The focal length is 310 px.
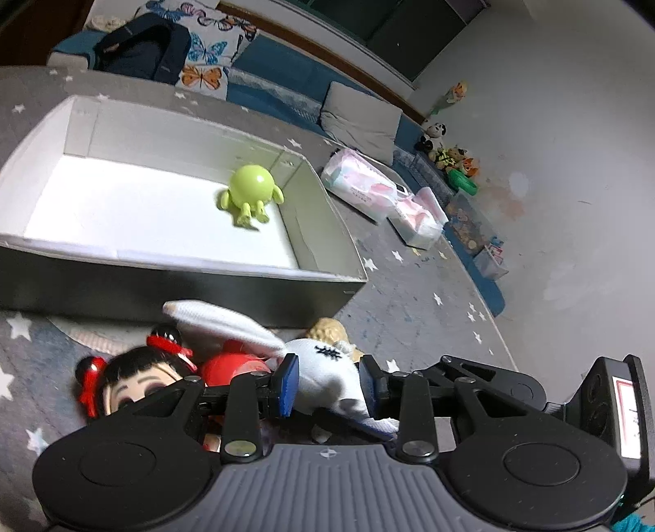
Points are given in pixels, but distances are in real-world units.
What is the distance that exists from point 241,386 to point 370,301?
279 millimetres

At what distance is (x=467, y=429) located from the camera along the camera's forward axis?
7.2 centimetres

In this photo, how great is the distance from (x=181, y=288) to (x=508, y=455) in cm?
17.4

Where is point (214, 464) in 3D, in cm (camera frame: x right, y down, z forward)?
(-2.4, 3.7, 5.3)

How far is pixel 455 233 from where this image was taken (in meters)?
1.902

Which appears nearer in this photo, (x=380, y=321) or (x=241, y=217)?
(x=241, y=217)

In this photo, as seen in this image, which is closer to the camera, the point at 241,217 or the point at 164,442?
the point at 164,442

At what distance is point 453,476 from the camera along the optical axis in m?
0.050

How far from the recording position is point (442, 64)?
229.2 cm

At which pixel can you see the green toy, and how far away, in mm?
(251, 191), 285 mm

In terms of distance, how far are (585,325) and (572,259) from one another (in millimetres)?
444

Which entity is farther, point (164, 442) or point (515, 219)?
point (515, 219)

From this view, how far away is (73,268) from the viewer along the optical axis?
0.382 ft

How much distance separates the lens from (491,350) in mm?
497

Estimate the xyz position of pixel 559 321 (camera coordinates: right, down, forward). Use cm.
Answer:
(152.0, 22.2, 159.5)

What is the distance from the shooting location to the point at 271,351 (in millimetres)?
172

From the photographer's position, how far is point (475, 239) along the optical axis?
1.835 meters

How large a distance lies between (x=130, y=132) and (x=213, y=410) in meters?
0.284

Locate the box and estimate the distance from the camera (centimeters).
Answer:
(180, 270), 15.0 centimeters
